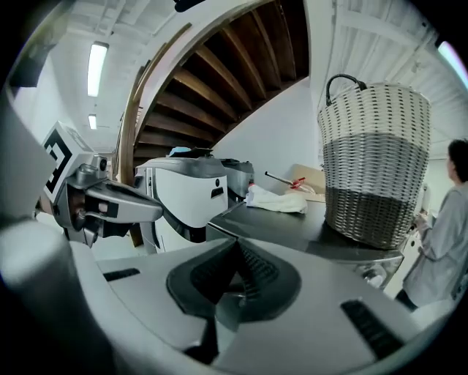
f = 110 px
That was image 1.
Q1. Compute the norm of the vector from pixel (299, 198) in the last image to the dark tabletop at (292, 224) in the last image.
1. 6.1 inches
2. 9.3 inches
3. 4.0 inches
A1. 1

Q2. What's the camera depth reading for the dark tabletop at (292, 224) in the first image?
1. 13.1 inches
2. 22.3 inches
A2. 1

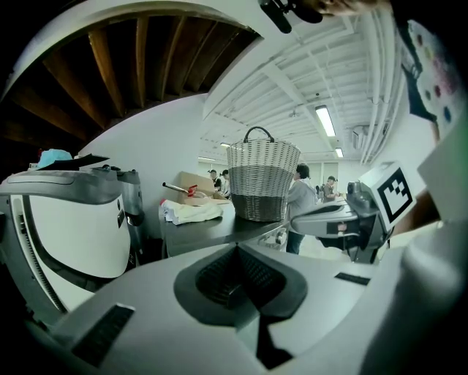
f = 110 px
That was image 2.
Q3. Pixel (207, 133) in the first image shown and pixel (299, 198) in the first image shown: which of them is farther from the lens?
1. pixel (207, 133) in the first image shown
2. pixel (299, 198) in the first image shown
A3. 1

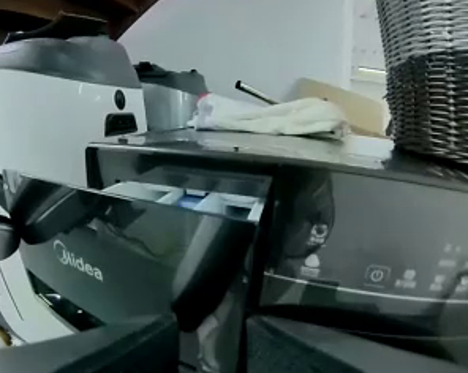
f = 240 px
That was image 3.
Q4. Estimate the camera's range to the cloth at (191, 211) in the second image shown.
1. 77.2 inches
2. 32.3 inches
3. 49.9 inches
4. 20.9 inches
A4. 4

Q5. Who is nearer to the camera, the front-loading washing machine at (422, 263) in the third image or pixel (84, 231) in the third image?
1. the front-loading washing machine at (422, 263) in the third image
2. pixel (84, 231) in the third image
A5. 2

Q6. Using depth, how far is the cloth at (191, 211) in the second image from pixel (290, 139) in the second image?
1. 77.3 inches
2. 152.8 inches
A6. 2

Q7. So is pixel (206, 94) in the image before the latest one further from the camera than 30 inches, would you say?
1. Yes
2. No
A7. 1

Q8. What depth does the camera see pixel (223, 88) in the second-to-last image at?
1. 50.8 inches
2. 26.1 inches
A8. 1

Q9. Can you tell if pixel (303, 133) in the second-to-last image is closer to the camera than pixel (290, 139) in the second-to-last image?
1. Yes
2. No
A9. 1

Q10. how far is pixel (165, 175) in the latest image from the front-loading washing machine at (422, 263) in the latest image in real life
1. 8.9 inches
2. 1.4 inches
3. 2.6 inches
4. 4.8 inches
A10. 1

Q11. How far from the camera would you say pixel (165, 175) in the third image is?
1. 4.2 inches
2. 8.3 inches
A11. 2

